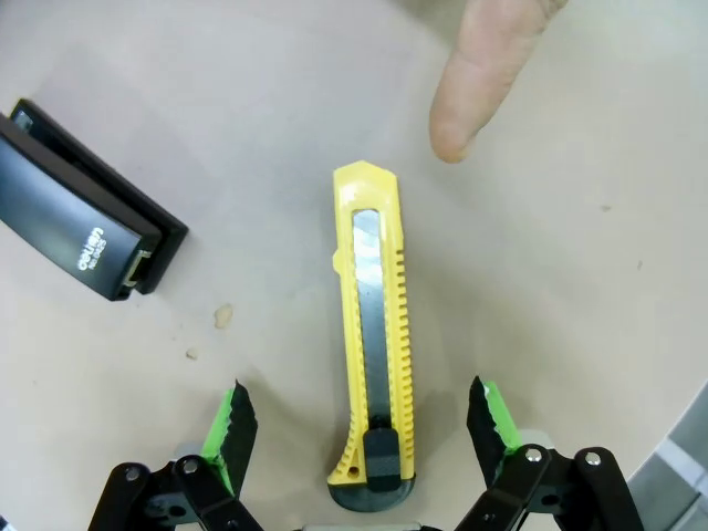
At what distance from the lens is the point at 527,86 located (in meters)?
0.139

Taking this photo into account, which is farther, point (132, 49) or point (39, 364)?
point (39, 364)

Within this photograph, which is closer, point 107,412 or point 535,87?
point 535,87

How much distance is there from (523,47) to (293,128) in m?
0.087

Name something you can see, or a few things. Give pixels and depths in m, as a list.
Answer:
- black stapler (83, 216): 0.112 m
- slim yellow utility knife (376, 333): 0.148 m

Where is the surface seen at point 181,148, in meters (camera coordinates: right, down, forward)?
(-0.069, -0.050, 0.145)

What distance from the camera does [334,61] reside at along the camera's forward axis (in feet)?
0.455

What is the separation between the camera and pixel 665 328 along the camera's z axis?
155 millimetres

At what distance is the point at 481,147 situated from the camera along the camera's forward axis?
0.471ft

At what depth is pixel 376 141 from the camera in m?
0.144

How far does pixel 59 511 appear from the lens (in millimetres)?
180

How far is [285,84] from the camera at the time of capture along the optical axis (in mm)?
141

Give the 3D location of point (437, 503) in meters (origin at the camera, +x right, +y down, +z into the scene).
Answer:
(0.040, 0.110, 0.169)

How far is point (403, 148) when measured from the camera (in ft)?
0.473

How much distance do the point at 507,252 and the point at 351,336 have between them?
6.9cm

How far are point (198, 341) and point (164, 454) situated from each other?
0.219ft

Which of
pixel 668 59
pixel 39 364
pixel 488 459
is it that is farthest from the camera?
pixel 39 364
